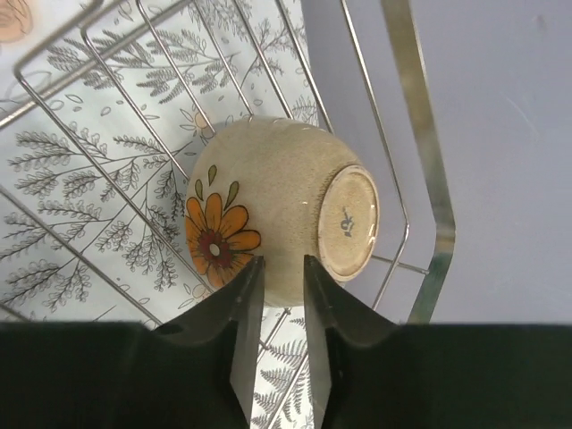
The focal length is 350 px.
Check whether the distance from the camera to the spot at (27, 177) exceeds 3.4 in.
yes
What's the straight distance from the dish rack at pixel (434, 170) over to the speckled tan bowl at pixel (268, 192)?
117 mm
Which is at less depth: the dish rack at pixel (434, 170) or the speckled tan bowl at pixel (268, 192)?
the speckled tan bowl
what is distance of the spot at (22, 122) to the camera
146 mm
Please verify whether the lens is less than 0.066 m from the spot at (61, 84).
no
